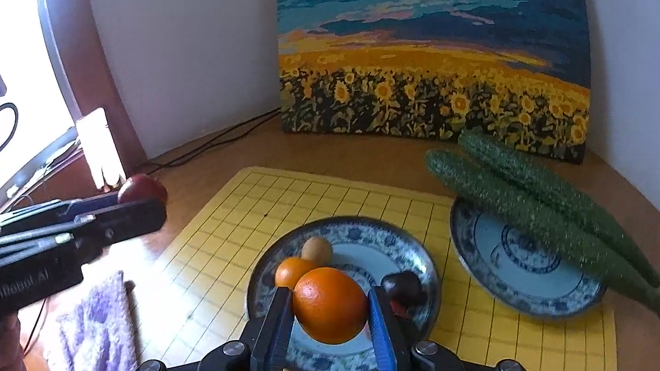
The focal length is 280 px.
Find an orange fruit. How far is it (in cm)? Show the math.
Pixel: (330, 304)
Opposite edges: (302, 277), (356, 334)
Apparent size = sqrt((356 - 302)^2 + (334 - 277)^2) = 79 px
Actual size ≈ 3.2 cm
Distance = focal length * actual size / apparent size = 280 * 3.2 / 79 = 11.3 cm
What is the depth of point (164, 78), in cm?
40.1
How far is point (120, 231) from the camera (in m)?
0.110
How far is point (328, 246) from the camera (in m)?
0.228
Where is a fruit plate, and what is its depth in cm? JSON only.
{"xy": [371, 250], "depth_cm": 24.3}
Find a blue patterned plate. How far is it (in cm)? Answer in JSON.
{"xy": [511, 266], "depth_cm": 20.7}
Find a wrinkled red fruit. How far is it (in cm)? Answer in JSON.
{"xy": [141, 188], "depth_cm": 13.2}
